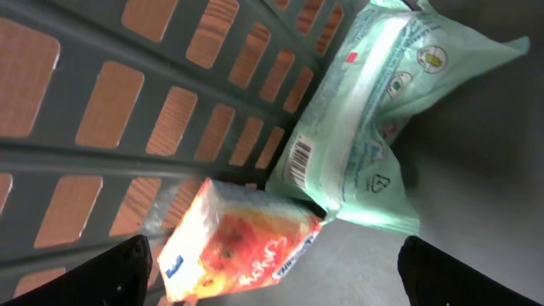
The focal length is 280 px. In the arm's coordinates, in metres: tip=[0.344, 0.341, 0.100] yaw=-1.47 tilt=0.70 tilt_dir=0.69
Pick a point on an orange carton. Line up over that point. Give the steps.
Orange carton: pixel (246, 232)
Where the gripper would land: (319, 227)
Offset right in the image ≈ -0.019 m
Offset up in the image ≈ 0.003 m
Image right, in the arm's axes = (cos(yaw), sin(yaw)) = (cos(-1.47), sin(-1.47)) = (0.101, -0.995)
Image up, in the arm's axes = (-sin(yaw), cos(yaw)) = (0.995, 0.101)
Move = offset right × image right + offset up × image up = -0.019 × (0.101, -0.995) + 0.003 × (0.995, 0.101) = (0.001, 0.019) m
New position = tip + move = (0.344, 0.341) + (0.001, 0.019) = (0.345, 0.360) m
Length of the move = √(0.001² + 0.019²) = 0.019 m
Lined up already (within 0.02 m)? 0.019 < 0.02, so yes
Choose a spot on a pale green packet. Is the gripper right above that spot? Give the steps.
Pale green packet: pixel (410, 53)
Where the gripper would land: (319, 227)
Offset right in the image ≈ 0.047 m
Offset up in the image ≈ 0.079 m
Image right, in the arm's axes = (cos(yaw), sin(yaw)) = (cos(-1.47), sin(-1.47)) = (0.101, -0.995)
Image up, in the arm's axes = (-sin(yaw), cos(yaw)) = (0.995, 0.101)
Move = offset right × image right + offset up × image up = 0.047 × (0.101, -0.995) + 0.079 × (0.995, 0.101) = (0.083, -0.039) m
New position = tip + move = (0.344, 0.341) + (0.083, -0.039) = (0.427, 0.302) m
Length of the move = √(0.083² + (-0.039)²) = 0.092 m
Lined up (within 0.02 m)? 0.092 ≥ 0.02, so no
